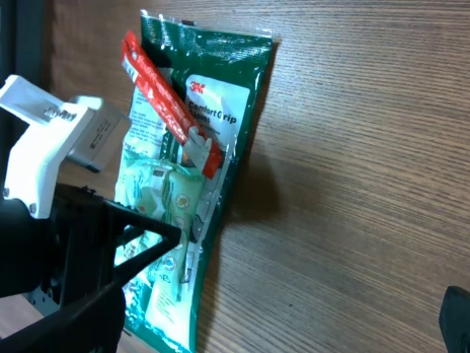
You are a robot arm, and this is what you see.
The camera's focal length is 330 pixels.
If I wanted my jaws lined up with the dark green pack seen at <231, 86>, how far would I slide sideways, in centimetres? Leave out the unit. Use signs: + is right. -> -4.1
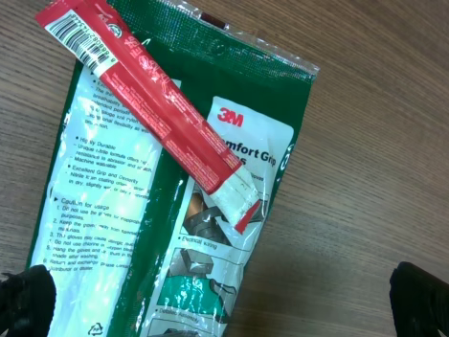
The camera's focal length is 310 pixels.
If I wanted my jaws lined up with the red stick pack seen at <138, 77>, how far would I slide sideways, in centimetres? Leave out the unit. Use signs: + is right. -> -4.5
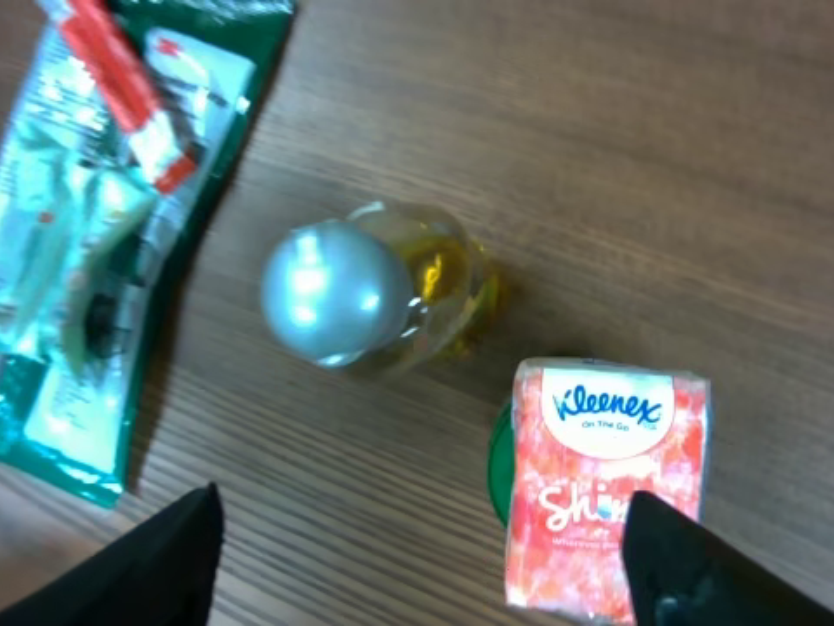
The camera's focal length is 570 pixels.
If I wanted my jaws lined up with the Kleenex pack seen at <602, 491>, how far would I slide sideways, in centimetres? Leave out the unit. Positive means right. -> 5.2
